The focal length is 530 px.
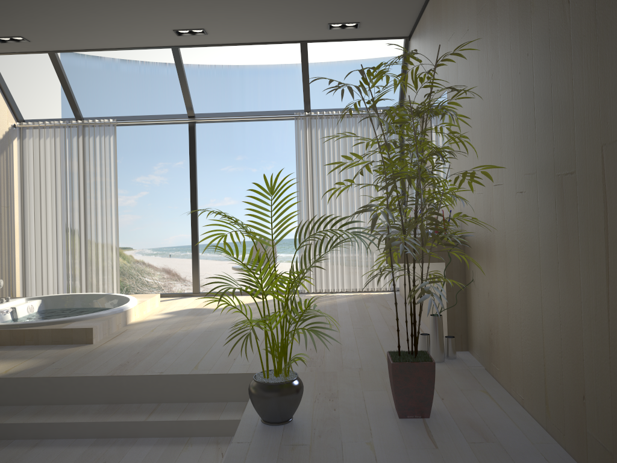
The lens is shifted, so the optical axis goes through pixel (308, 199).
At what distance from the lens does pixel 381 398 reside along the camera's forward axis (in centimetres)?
275

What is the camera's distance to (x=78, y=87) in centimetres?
1489

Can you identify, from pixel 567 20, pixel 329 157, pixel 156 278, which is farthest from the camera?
pixel 156 278

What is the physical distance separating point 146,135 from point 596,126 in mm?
15262

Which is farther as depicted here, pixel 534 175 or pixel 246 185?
pixel 246 185

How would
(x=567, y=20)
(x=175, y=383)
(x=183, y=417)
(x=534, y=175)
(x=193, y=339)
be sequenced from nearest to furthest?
(x=567, y=20)
(x=534, y=175)
(x=183, y=417)
(x=175, y=383)
(x=193, y=339)

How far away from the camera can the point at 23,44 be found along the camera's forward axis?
5.45 metres

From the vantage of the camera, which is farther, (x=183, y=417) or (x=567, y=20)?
(x=183, y=417)

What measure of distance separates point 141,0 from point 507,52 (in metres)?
3.10

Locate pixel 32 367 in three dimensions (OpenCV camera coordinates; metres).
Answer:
(-1.82, 1.10, 3.50)

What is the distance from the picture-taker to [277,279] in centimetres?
233

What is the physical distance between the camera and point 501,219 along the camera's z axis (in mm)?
2815

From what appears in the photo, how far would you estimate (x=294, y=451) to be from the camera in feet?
7.14

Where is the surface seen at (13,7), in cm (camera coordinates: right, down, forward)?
(-248, -161, 449)

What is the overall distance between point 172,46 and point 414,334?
4.30m

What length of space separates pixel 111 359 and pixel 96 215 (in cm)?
297

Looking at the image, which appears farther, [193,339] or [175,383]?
[193,339]

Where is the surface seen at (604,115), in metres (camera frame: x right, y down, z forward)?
(0.97, -0.28, 1.75)

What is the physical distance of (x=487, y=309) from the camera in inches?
123

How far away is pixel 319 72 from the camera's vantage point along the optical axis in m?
16.5

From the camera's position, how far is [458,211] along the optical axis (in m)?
3.72

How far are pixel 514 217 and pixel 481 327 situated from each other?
93 cm

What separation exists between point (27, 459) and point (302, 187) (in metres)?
3.94
